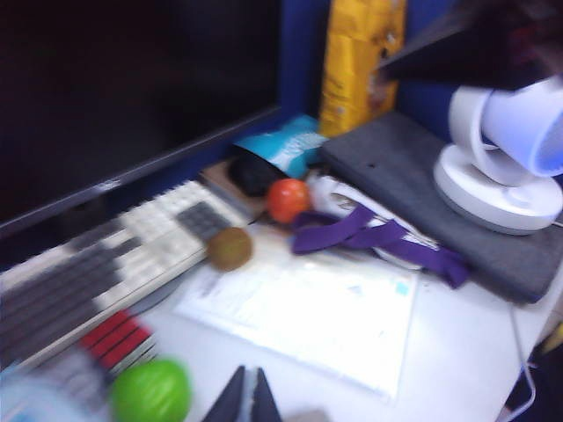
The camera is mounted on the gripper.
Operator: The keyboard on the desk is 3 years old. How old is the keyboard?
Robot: 3 years
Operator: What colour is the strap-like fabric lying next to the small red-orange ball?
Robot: Purple
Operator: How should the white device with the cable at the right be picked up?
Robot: Gently, without tugging its cable
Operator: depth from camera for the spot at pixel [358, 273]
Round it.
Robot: about 0.60 meters
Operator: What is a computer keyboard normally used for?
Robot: It is used for typing text and commands into a computer.
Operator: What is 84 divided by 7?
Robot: 84 divided by 7 is 12.
